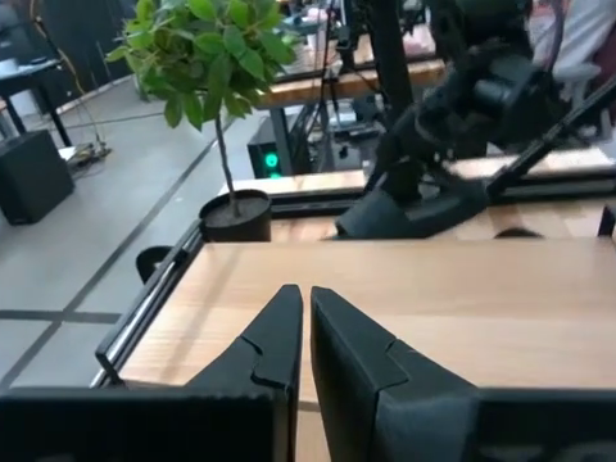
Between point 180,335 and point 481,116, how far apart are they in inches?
14.74

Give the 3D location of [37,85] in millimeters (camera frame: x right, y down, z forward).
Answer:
(-2454, -1326, 3567)

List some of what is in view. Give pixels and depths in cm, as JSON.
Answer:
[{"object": "shelf board", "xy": [412, 302], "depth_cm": 36.3}]

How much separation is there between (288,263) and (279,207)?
421 millimetres

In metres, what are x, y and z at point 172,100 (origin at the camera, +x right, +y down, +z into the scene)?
(-0.167, -0.160, 0.500)

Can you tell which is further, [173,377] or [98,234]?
[98,234]

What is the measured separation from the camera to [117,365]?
1.104ft

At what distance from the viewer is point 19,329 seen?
201.6 cm

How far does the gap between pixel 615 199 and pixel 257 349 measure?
797mm

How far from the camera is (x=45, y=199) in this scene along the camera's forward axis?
313.5 centimetres

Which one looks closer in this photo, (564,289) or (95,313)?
(564,289)

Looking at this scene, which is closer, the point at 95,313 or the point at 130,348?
the point at 130,348

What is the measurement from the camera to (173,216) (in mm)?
2800

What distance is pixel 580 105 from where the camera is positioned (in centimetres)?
62.9

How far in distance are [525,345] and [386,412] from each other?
0.30m

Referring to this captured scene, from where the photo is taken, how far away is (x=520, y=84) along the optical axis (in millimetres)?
415

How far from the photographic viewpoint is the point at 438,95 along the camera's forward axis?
18.93 inches

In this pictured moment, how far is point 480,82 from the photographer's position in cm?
44.3
